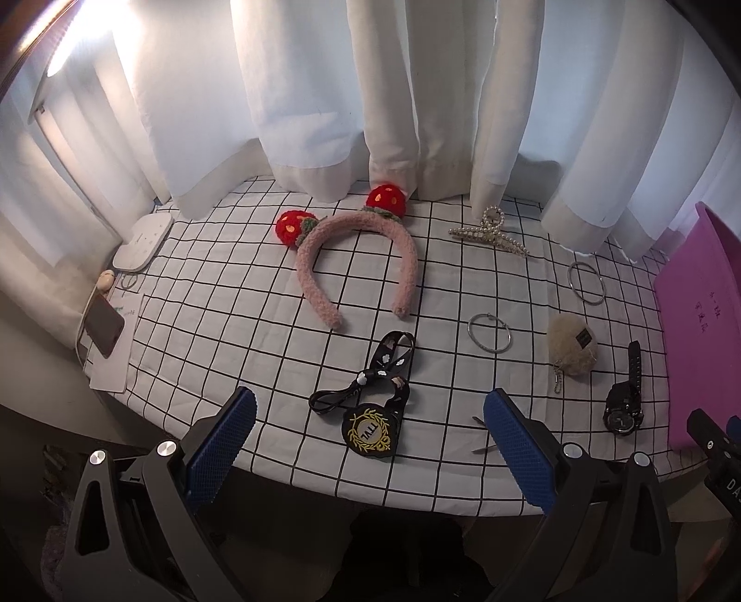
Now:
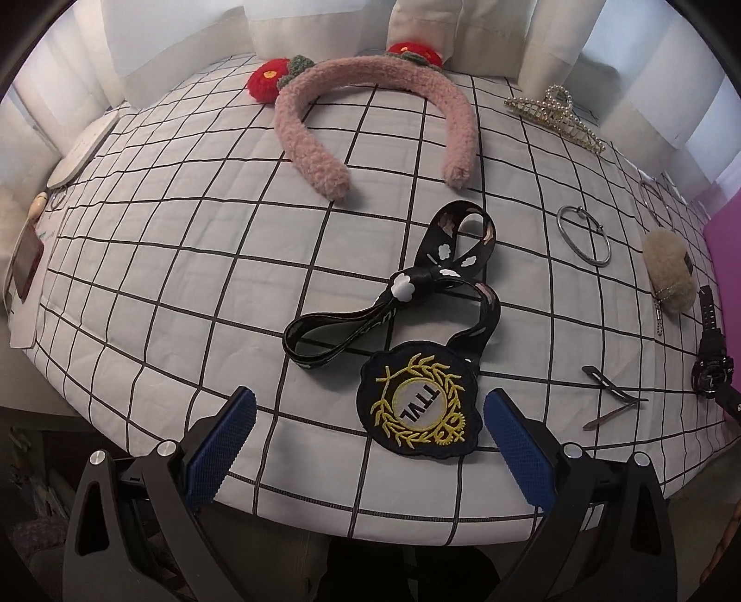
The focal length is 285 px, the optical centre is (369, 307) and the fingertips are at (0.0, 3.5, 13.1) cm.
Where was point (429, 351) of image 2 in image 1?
[374, 407]
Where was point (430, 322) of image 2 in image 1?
[378, 393]
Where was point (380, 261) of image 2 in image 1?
[355, 363]
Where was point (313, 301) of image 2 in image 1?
[322, 383]
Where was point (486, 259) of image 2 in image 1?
[410, 360]
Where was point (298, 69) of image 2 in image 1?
[307, 229]
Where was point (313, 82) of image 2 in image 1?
[318, 238]
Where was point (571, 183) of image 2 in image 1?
[489, 293]
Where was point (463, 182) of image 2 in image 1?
[402, 314]
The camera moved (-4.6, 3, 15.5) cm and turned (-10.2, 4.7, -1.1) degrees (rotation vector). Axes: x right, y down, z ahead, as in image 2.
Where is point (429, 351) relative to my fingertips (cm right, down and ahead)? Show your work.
In image 1: (374, 407)
Lens distortion: small
Corrected for the turn = (374, 407) rotated by (10.2, -4.7, 1.1) degrees = (349, 353)
Parallax in x = 349 - 429 = -80 px
Pixels from centre = 349 - 369 = -20 px
Depth = (focal length × move right - pixels from centre × move ahead) / parallax = (285 × (-4.6) - (-20) × 15.5) / (-80) = (-1311 - (-310)) / (-80) = -1001 / (-80) = 12.5 cm
Right of the camera = (x - centre x) × depth / focal length = (429 - 369) × 12.5 / 285 = 2.6 cm
Down from the camera = (y - centre y) × depth / focal length = (351 - 307) × 12.5 / 285 = 1.9 cm
From the fingertips = (right, down, depth) - fingertips = (2.6, 1.9, 12.5) - (0.0, 3.5, 13.1) = (2.6, -1.6, -0.6) cm
Between the fingers? maybe
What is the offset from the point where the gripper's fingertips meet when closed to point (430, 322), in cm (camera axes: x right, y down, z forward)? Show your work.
In image 1: (378, 393)
Lens distortion: small
Corrected for the turn = (378, 393) rotated by (10.2, -4.7, 1.1) degrees = (354, 340)
Parallax in x = 354 - 430 = -76 px
Pixels from centre = 354 - 369 = -15 px
Depth = (focal length × move right - pixels from centre × move ahead) / parallax = (285 × (-4.6) - (-15) × 15.5) / (-76) = (-1311 - (-232.5)) / (-76) = -1078.5 / (-76) = 14.2 cm
Right of the camera = (x - centre x) × depth / focal length = (430 - 369) × 14.2 / 285 = 3.0 cm
Down from the camera = (y - centre y) × depth / focal length = (322 - 307) × 14.2 / 285 = 0.7 cm
From the fingertips = (right, down, depth) - fingertips = (3.0, 0.7, 14.2) - (0.0, 3.5, 13.1) = (3.0, -2.8, 1.1) cm
Between the fingers? no
